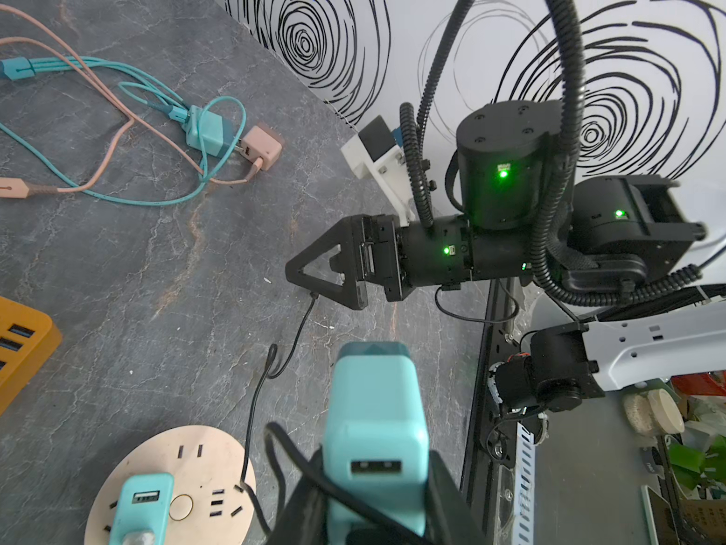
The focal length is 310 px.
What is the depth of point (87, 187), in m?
0.287
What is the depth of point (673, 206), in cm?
21.2
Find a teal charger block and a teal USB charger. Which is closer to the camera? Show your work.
Teal charger block: pixel (375, 450), depth ≈ 7.4 cm
Teal USB charger: pixel (145, 497), depth ≈ 17.9 cm
Comparison: 7.4 < 17.9
Closer to the camera: teal charger block
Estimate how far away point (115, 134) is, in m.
0.329
